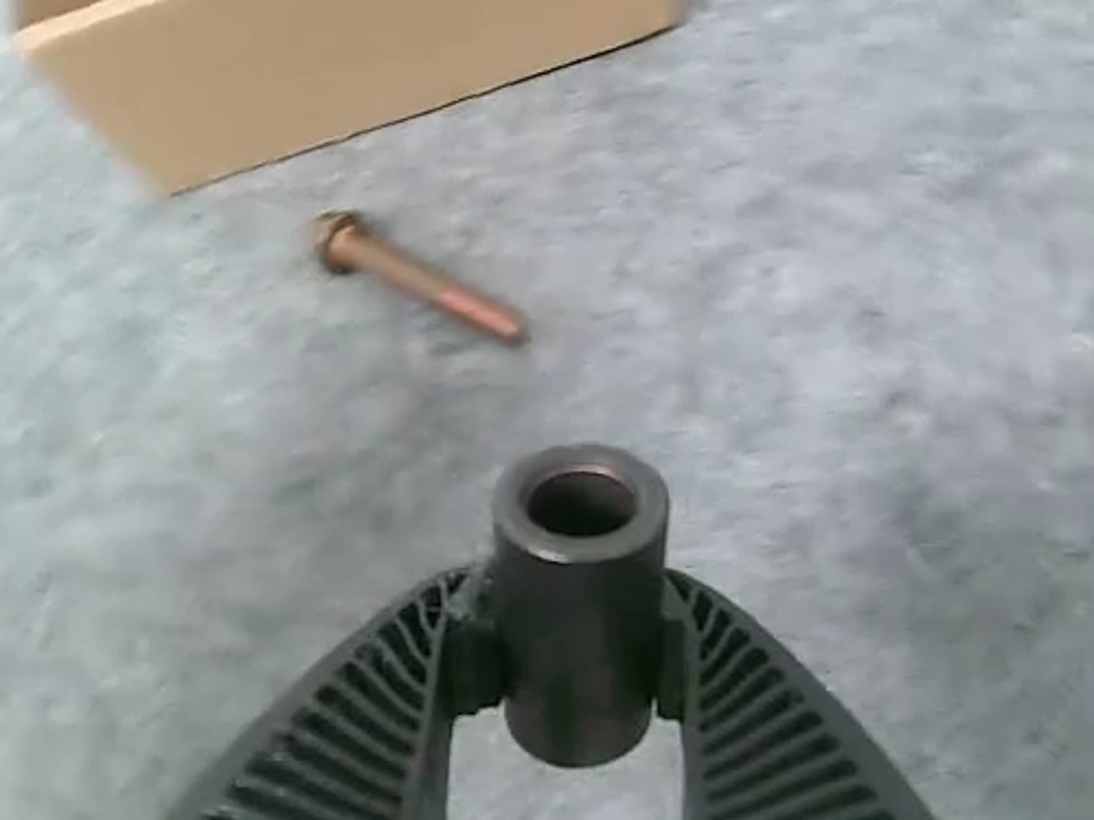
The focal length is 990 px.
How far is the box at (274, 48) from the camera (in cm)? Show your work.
Physical size ≈ 17.5 cm
Edges: (18, 48), (623, 48)
Size in the image = 623 − 18 = 605 px
Distance = focal length × physical size / size in the image = 990 × 17.5 / 605 = 28.6 cm
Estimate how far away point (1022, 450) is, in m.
0.237
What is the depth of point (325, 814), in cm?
8.0
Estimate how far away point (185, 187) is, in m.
0.332
